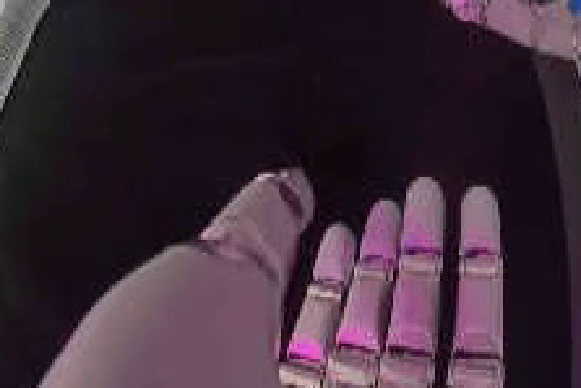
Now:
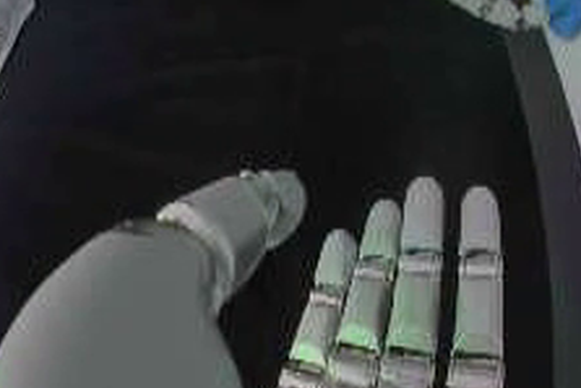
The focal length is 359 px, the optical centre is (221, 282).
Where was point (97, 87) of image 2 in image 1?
[116, 84]
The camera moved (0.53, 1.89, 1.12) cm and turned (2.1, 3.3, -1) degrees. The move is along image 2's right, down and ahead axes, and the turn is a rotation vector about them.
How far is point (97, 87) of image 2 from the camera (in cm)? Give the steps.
Match in image 1: (116, 84)
Lens distortion: too large to triangulate
Depth ~ 83.2 cm
